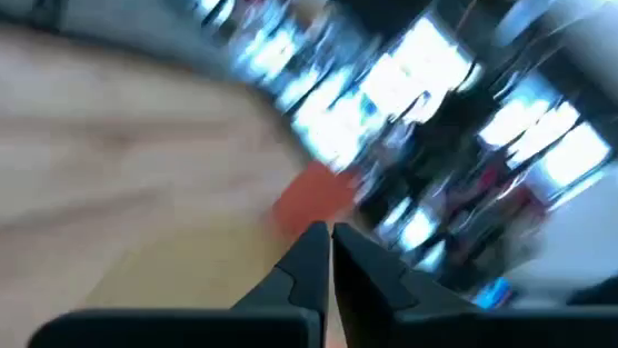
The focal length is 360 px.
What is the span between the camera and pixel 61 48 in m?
0.320

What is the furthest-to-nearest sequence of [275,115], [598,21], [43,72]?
[598,21] > [275,115] > [43,72]

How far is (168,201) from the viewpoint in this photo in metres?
0.292

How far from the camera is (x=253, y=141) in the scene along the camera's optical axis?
1.584 feet

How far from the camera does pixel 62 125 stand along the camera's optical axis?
26.5 centimetres

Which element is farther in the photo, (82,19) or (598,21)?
(598,21)

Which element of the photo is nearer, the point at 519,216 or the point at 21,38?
the point at 21,38

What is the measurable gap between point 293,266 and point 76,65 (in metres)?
0.344

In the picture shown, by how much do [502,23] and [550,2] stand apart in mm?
276

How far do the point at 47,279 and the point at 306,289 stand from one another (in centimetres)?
18.9

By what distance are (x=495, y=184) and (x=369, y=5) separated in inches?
52.34

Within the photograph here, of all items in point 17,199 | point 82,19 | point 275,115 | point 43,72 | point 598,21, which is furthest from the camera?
point 598,21

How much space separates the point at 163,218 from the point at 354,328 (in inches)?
9.10

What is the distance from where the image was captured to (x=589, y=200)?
2.127 metres

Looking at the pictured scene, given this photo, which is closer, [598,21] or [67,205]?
[67,205]

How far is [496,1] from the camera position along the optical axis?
2101 mm

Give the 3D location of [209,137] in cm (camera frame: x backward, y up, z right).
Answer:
(-40.6, 4.1, -11.3)

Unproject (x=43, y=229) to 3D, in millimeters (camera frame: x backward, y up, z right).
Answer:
(-204, -32, -154)

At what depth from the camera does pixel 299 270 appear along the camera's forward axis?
7.2 cm

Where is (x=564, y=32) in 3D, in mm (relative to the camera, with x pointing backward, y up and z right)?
(-2074, 807, 1457)

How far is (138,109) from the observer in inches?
13.55

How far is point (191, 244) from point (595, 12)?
2.612m

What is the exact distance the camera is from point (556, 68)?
2.100m
